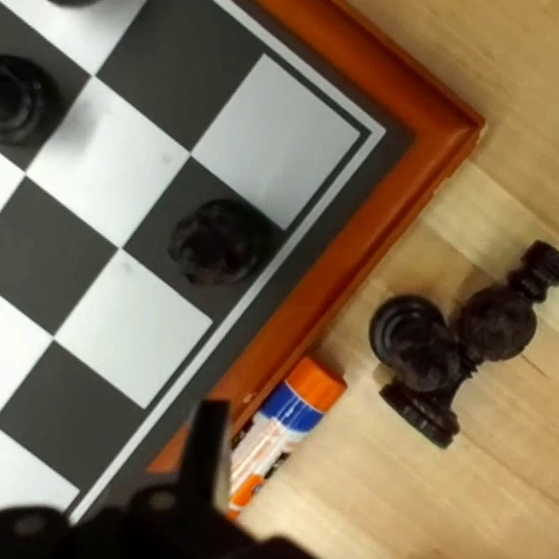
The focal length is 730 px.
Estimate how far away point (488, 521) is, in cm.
28.6
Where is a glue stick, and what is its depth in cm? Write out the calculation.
Position in the image: (300, 400)
Opposite edges: (251, 419), (291, 453)
Size in the image = √((291 - 251)² + (453 - 419)²) = 52 px
Real size ≈ 1.9 cm
Depth = focal length × real size / size in the image = 730 × 1.9 / 52 = 26.7 cm
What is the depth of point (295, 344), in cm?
25.4
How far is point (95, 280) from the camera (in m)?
0.248
